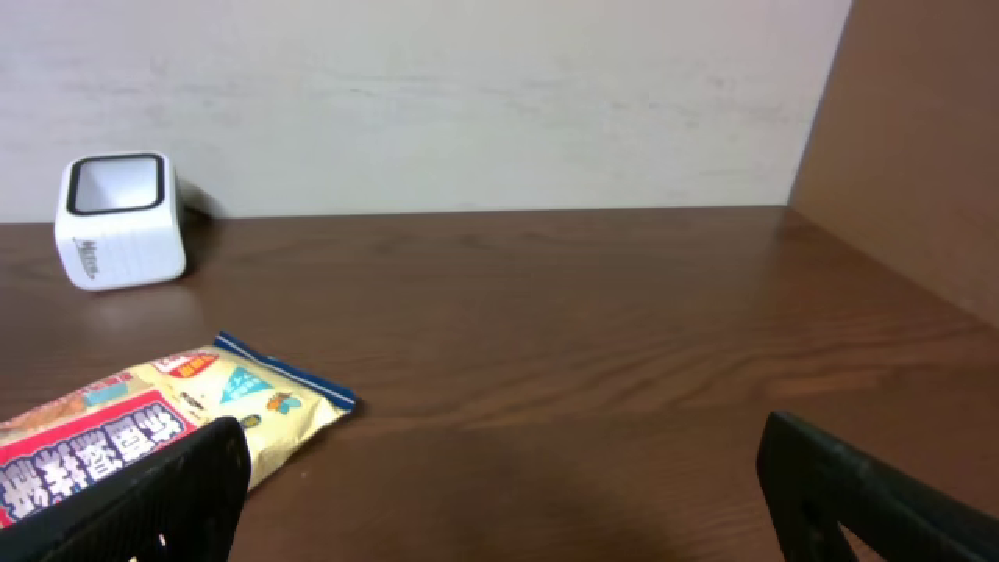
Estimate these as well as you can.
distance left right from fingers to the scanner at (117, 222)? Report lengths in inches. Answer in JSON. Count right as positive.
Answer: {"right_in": -12.1}
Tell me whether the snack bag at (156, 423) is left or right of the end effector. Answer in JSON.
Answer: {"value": "left"}
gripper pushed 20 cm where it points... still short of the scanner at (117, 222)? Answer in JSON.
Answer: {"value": true}
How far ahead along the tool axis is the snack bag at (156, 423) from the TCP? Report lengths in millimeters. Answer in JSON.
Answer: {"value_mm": 132}
